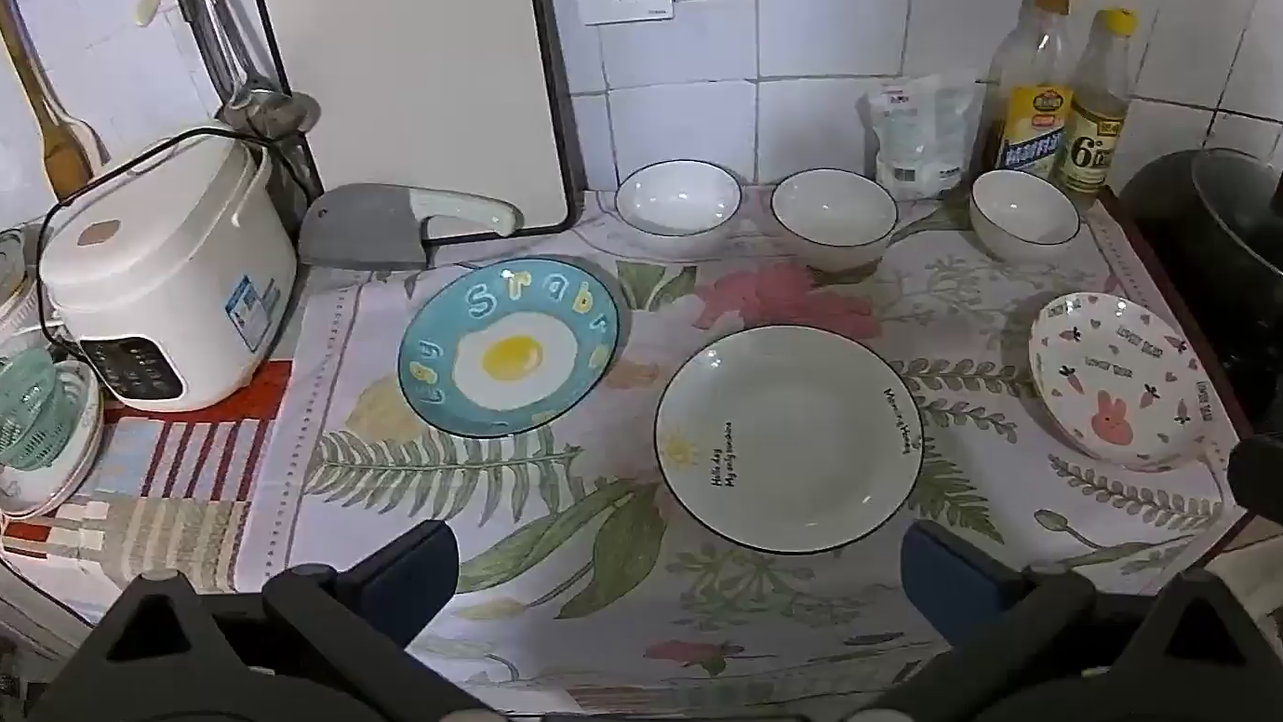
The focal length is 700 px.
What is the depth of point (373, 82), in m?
0.552
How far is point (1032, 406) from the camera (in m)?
0.533
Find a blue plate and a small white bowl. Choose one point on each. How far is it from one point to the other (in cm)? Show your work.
Blue plate: pixel (506, 347), depth ≈ 59.7 cm
Small white bowl: pixel (1023, 217), depth ≈ 63.8 cm
Offset in the image plane ≈ 52.2 cm
Depth offset = 63.8 − 59.7 = 4.1 cm
Distance = √(offset in the image plane² + depth offset²) = √(52.2² + 4.1²) = 52.4 cm
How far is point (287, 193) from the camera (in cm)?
62.3
